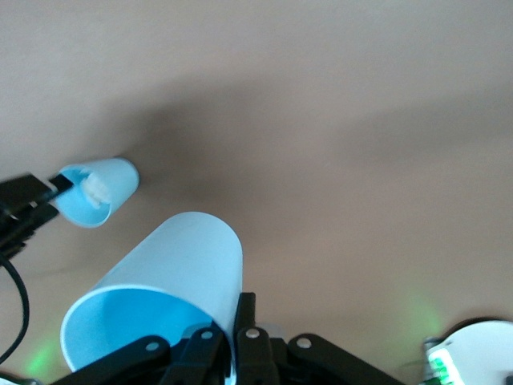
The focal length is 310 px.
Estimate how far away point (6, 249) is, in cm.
26.6
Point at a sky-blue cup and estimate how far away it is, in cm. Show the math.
Pixel: (104, 184)
Edges: (92, 161), (102, 223)
Size in the image = √((102 − 92)² + (223 − 161)²) = 63 px
True size ≈ 7.6 cm
Distance from the camera = focal length × true size ÷ size in the image = 310 × 7.6 ÷ 63 = 37.4 cm
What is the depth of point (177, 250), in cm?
14.1
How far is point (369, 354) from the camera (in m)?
0.595
